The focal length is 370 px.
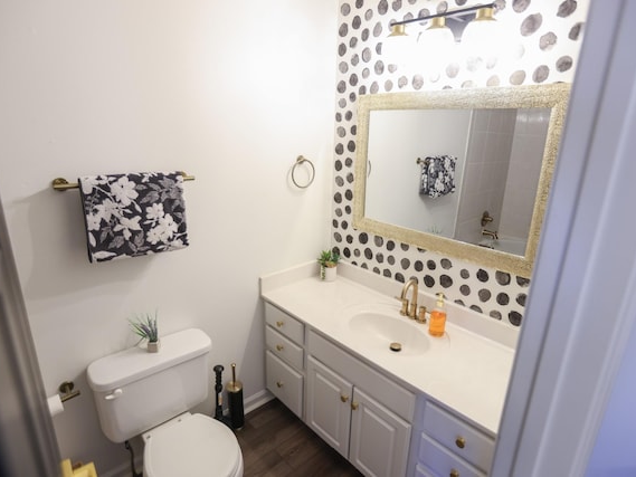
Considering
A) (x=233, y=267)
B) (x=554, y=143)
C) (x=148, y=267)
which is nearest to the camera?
(x=554, y=143)

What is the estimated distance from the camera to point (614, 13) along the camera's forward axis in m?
0.42

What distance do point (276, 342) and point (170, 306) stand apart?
62 cm

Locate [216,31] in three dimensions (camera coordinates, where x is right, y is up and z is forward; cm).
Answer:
(-43, 88, 161)

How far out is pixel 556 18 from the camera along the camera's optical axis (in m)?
1.27

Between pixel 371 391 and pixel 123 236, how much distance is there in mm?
1171

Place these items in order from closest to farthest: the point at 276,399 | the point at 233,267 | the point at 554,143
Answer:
the point at 554,143, the point at 233,267, the point at 276,399

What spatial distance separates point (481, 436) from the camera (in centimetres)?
122

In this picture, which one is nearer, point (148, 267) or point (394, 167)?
point (148, 267)

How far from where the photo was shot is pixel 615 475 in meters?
0.66

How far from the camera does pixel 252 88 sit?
5.84 feet

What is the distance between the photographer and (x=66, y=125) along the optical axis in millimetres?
1335

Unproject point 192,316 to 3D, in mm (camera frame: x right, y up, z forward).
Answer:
(-609, -381, 1836)

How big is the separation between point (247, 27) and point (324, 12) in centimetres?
48

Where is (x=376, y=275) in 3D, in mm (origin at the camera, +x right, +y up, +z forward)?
(329, -209, 2109)

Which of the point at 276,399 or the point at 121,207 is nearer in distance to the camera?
the point at 121,207

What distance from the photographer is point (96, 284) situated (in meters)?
1.51

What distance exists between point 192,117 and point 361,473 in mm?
1825

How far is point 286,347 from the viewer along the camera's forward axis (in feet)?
6.57

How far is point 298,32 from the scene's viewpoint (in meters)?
1.87

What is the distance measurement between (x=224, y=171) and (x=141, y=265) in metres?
0.56

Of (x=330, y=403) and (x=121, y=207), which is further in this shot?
(x=330, y=403)

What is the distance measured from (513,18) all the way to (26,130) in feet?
5.74
